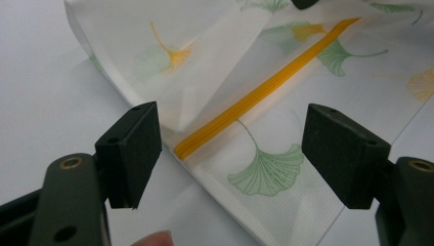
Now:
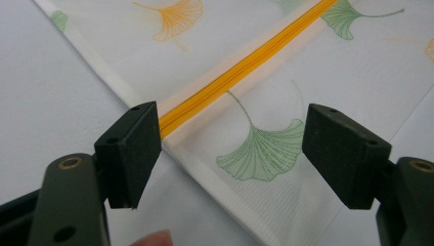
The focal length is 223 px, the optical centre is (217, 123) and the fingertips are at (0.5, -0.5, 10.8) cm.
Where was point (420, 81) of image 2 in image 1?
[403, 111]
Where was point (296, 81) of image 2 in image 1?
[295, 111]
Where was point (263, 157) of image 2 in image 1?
[267, 176]
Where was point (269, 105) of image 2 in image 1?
[272, 131]
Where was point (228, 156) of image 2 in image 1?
[238, 174]
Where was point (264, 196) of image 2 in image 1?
[268, 208]
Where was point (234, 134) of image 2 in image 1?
[243, 156]
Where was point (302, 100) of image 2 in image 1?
[300, 128]
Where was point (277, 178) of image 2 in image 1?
[279, 194]
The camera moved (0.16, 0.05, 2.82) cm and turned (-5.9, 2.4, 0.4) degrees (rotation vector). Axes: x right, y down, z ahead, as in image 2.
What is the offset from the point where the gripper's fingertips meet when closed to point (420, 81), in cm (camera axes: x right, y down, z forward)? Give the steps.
Match in image 1: (403, 111)
Lens distortion: small
Without the rotation = (403, 111) rotated by (5.9, -2.4, -0.4) degrees = (389, 87)
Shift in x = 389 - 420 = -31 px
Pixels from centre = 389 - 217 = 172 px
Depth = (focal length · move right - pixels from centre · move ahead) / shift = (223 · 0.16 - 172 · 2.82) / (-31) = (35.68 - 485.04) / (-31) = -449.36 / (-31) = 14.5 cm
Right of the camera = (x - centre x) · depth / focal length = (420 - 217) · 14.5 / 223 = 13.2 cm
Down from the camera = (y - centre y) · depth / focal length = (81 - 123) · 14.5 / 223 = -2.7 cm
From the fingertips = (right, down, depth) - fingertips = (13.2, -2.7, 14.5) - (0.5, -0.5, 10.8) = (12.7, -2.2, 3.7) cm
Between the fingers? no
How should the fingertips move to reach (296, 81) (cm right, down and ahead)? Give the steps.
Match in image 1: (295, 111)
Lens distortion: small
Without the rotation = (295, 111) rotated by (5.9, -2.4, -0.4) degrees = (285, 88)
Shift in x = 285 - 296 = -11 px
Pixels from centre = 285 - 217 = 68 px
Depth = (focal length · move right - pixels from centre · move ahead) / shift = (223 · 0.16 - 68 · 2.82) / (-11) = (35.68 - 191.76) / (-11) = -156.08 / (-11) = 14.2 cm
Right of the camera = (x - centre x) · depth / focal length = (296 - 217) · 14.2 / 223 = 5.0 cm
Down from the camera = (y - centre y) · depth / focal length = (81 - 123) · 14.2 / 223 = -2.7 cm
From the fingertips = (right, down, depth) - fingertips = (5.0, -2.7, 14.2) - (0.5, -0.5, 10.8) = (4.5, -2.2, 3.4) cm
Between the fingers? no
